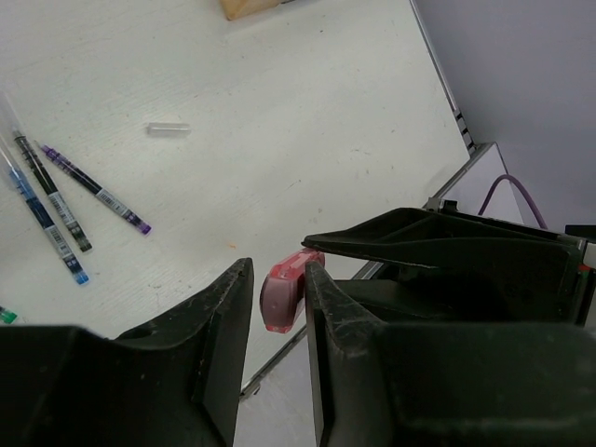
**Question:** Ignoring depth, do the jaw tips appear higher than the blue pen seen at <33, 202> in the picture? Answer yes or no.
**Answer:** no

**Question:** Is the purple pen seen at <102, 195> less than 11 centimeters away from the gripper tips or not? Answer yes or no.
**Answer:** no

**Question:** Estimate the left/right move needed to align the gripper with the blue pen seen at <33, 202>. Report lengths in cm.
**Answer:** left by 22 centimeters

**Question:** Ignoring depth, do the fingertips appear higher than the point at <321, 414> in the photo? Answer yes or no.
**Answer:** yes

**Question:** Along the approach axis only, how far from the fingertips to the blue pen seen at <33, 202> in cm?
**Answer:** approximately 13 centimeters

